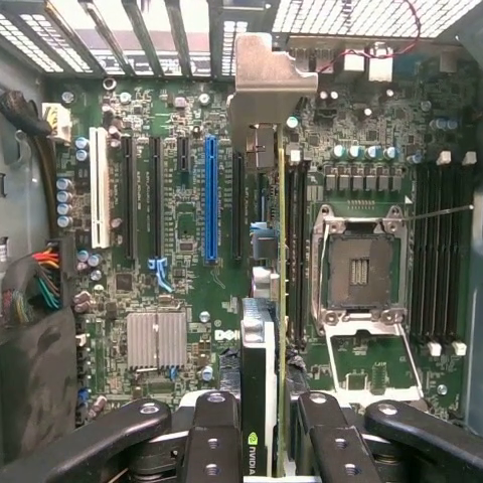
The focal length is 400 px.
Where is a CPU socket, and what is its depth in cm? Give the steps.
Position in the image: (361, 266)
Edge pixels: (357, 319), (359, 217)
Span in pixels = sqrt((359 - 357)**2 + (319 - 217)**2) = 102 px
Actual span ~ 8.0 cm
Distance from the camera = focal length * actual span / span in pixels = 400 * 8.0 / 102 = 31.4 cm
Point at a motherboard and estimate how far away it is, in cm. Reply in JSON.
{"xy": [172, 262], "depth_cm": 30.3}
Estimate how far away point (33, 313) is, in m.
0.24
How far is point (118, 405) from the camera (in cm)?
31.0
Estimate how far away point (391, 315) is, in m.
0.31
